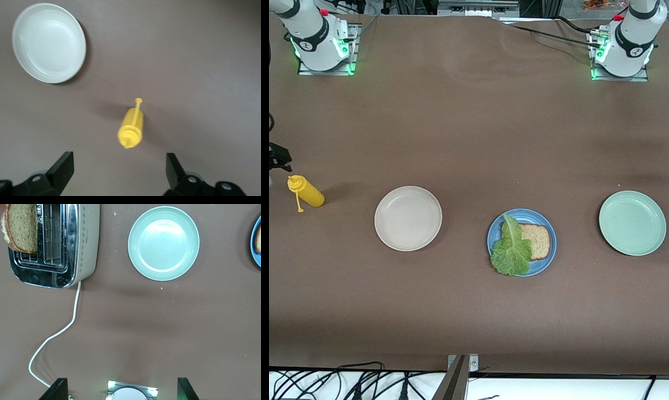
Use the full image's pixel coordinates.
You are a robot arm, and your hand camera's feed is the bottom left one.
In the comparison between point <92, 279> and the standing slice at <19, 222>, the closer to the camera is the standing slice at <19, 222>.
Point <128, 346> lies at roughly 65.7cm from the camera.
The distance from the camera to point <221, 310> is 58.6cm.
